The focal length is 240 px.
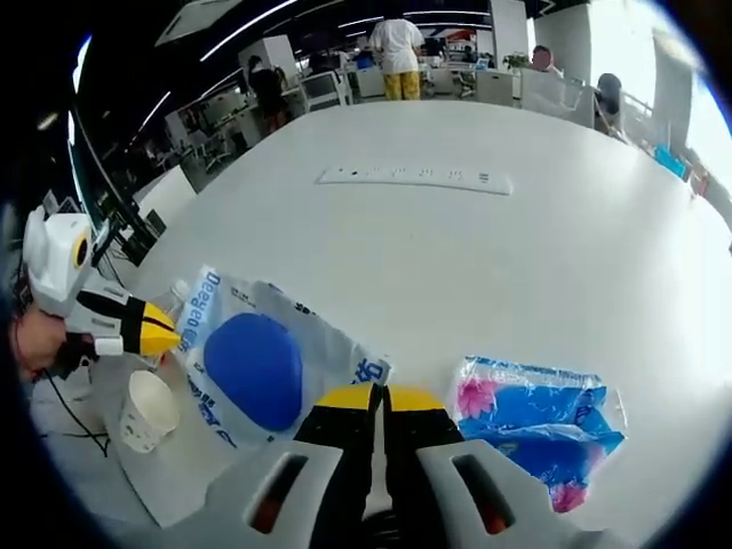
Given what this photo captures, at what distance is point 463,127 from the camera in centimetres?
44.3

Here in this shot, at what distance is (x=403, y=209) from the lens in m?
0.283

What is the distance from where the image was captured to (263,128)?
3013 millimetres

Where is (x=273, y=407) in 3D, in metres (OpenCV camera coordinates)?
(-0.067, 0.084, 0.130)

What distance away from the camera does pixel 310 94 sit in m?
2.111

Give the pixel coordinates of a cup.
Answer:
[148, 410]

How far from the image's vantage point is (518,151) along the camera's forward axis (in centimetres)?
34.9

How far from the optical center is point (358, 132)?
505 mm

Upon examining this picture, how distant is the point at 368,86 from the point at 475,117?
15.642 feet

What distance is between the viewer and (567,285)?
180 millimetres

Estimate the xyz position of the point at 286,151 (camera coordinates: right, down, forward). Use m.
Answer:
(-0.231, -0.322, 0.523)

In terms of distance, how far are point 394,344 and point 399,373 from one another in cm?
2.4

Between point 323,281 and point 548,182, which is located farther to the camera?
point 548,182

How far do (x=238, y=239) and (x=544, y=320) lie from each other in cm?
39.3

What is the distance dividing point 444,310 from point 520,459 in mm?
134

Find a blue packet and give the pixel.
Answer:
(538, 421)

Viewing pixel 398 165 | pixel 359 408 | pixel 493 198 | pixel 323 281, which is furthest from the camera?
pixel 398 165

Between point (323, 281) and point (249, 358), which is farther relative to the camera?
point (323, 281)

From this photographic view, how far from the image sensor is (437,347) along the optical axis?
0.176m
